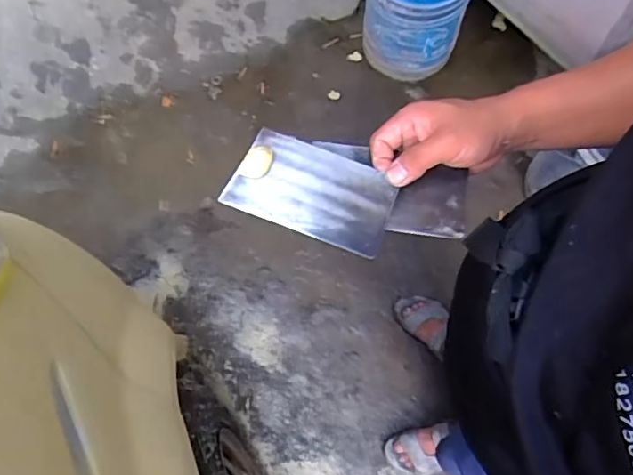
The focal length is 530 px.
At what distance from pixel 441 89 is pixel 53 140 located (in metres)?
1.23

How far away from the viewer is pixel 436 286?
1.38 meters

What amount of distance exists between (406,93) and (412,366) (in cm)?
85.6

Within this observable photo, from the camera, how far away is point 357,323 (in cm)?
139.1

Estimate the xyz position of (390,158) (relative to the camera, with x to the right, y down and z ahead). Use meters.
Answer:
(0.063, -0.067, 0.458)

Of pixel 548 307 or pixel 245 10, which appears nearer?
pixel 548 307

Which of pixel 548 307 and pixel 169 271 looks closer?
pixel 548 307

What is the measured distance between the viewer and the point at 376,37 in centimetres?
156.3

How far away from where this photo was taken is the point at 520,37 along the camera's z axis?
1681mm

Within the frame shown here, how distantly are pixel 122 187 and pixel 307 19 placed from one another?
815 millimetres

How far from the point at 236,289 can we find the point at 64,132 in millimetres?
785

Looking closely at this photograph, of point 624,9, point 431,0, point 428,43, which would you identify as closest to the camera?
point 624,9

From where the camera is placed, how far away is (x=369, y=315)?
1.40 m

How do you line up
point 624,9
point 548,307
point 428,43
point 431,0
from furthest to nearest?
1. point 428,43
2. point 431,0
3. point 624,9
4. point 548,307

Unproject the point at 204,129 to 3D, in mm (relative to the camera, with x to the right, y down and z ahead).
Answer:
(-341, -328, 1602)

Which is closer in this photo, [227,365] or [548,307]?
[548,307]

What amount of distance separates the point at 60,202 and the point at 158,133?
0.35m

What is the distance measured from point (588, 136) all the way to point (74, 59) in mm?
1686

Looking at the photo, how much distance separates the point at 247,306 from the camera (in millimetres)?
1415

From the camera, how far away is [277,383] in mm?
1336

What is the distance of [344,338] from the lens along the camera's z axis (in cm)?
138.0

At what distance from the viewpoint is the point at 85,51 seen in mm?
1704

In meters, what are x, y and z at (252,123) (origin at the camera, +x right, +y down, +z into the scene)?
(-0.194, -0.346, 1.605)
